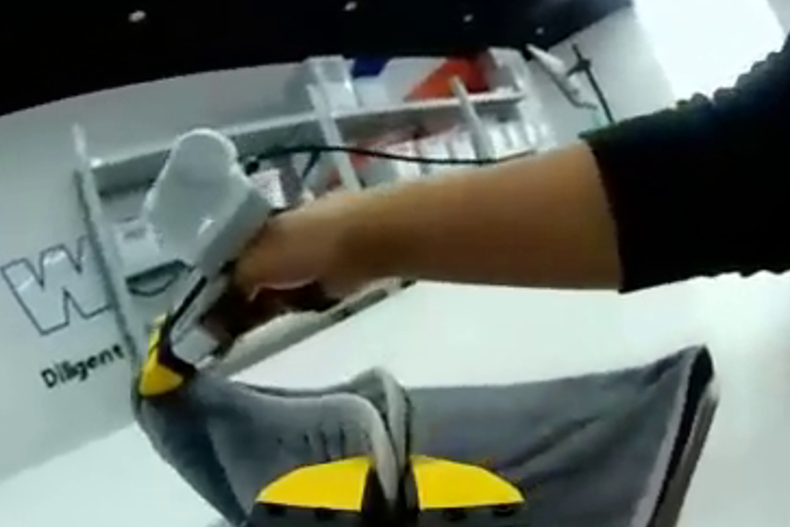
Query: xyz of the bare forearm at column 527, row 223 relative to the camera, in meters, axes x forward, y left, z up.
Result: (0.257, -0.084, 0.017)
